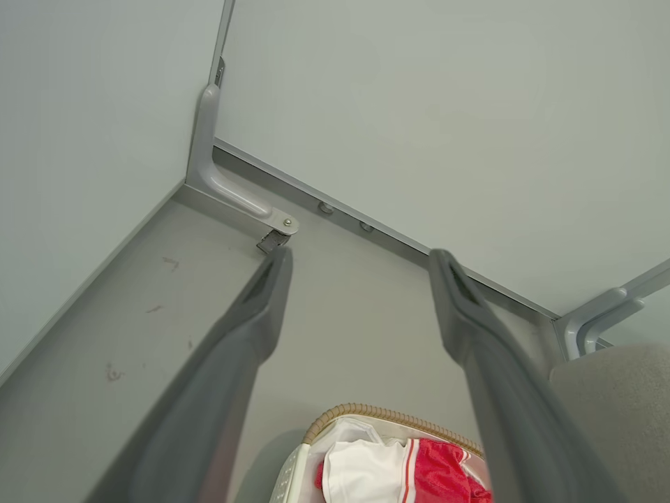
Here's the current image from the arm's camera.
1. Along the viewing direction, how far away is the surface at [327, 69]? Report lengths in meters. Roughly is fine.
0.52 m.
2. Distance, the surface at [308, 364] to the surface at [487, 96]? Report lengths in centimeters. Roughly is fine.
51 cm.
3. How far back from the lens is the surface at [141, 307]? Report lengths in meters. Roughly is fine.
0.50 m.
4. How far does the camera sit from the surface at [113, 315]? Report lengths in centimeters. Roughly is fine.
48 cm.
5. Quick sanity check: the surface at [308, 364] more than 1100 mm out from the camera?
No.
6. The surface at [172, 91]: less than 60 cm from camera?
Yes.
